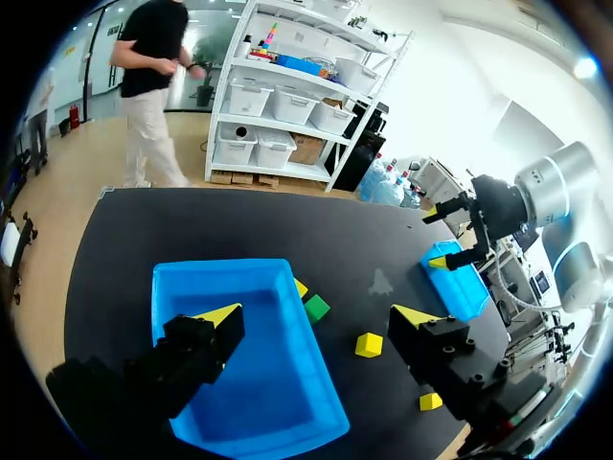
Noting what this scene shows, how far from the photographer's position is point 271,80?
1298 mm

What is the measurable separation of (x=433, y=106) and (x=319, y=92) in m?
1.737

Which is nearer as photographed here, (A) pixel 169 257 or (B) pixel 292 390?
(B) pixel 292 390

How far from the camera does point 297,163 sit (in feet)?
5.628

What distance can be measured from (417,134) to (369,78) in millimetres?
1598

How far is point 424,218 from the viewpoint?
0.345 metres

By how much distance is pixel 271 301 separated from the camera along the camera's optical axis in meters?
0.275

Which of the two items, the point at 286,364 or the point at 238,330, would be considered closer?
the point at 238,330

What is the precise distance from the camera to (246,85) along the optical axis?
97.5 cm

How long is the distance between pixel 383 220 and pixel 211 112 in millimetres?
2871

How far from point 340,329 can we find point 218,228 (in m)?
0.263

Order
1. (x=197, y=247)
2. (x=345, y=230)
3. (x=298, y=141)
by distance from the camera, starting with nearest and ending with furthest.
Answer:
1. (x=197, y=247)
2. (x=345, y=230)
3. (x=298, y=141)

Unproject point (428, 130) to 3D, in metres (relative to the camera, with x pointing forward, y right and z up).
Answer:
(2.286, 1.618, 1.481)

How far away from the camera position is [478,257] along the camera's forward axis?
0.228 metres

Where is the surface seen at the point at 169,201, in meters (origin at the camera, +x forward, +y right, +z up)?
(0.307, -0.279, 0.062)

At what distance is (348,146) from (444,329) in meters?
1.706

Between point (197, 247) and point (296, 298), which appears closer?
point (296, 298)

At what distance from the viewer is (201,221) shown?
315mm

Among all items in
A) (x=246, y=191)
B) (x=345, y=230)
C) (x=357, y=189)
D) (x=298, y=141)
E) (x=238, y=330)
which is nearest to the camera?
(x=238, y=330)

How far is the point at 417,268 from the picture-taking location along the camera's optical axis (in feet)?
1.560

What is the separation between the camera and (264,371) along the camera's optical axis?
20.6 centimetres

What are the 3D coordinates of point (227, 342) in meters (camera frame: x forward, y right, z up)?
(0.082, -0.043, -0.053)

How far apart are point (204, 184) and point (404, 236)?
1412 millimetres
